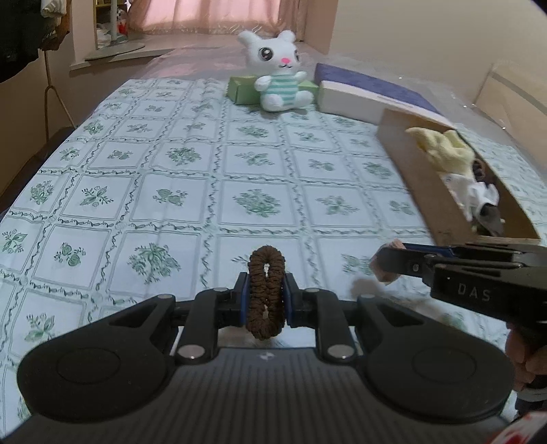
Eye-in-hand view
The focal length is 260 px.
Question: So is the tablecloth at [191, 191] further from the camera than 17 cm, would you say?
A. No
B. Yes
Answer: B

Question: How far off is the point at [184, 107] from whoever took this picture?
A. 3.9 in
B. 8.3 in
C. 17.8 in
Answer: C

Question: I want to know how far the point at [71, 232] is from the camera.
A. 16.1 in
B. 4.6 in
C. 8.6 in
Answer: C

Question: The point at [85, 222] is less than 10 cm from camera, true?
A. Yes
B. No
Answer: B

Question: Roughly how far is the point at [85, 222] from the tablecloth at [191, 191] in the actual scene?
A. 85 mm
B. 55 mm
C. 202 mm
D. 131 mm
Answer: D

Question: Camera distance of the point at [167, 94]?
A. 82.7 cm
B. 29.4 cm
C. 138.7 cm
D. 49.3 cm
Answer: D

